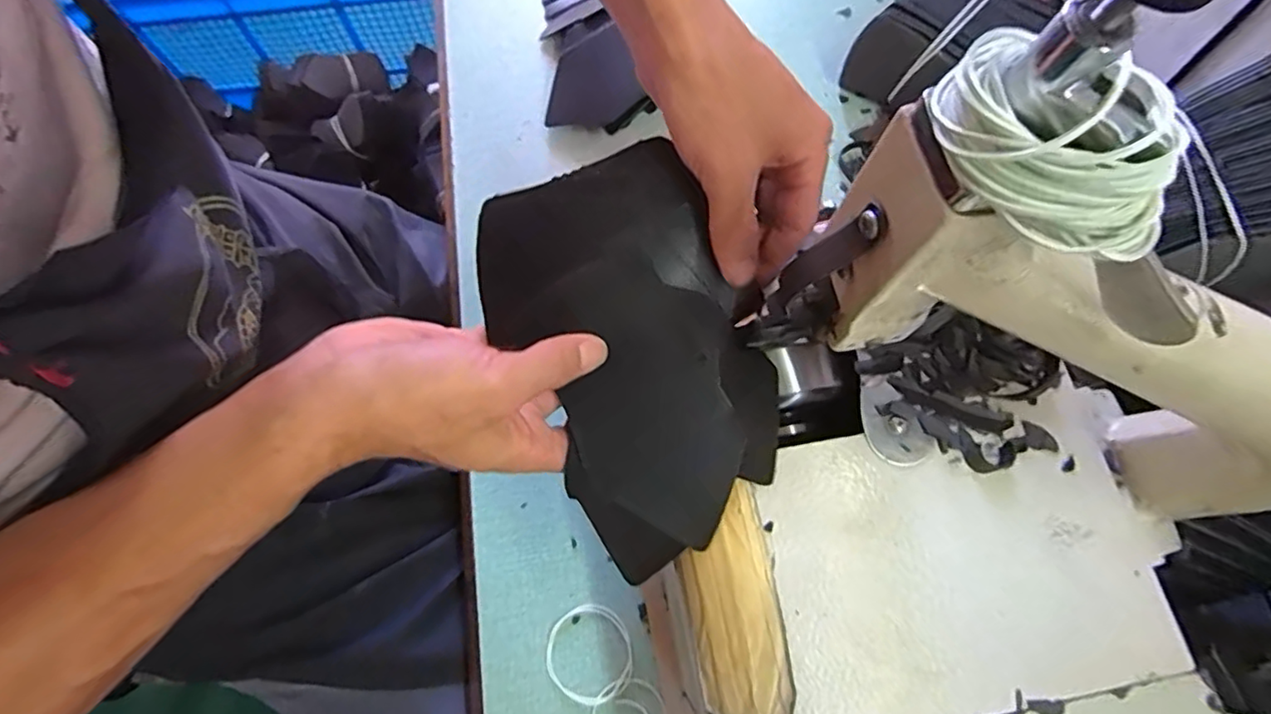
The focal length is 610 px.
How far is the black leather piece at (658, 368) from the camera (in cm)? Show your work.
Endpoints: (553, 178), (704, 549)
Actual size ≈ 20.1 cm
Apparent size = √((704 − 553)² + (549 − 178)²) = 401 px
Distance from the camera = focal length × actual size / apparent size = 610 × 20.1 / 401 = 30.6 cm
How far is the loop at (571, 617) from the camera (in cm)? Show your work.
Endpoints: (592, 603), (592, 713)
Actual size ≈ 7.4 cm
Apparent size = 713 − 603 = 110 px
Distance from the camera = focal length × actual size / apparent size = 610 × 7.4 / 110 = 41.0 cm
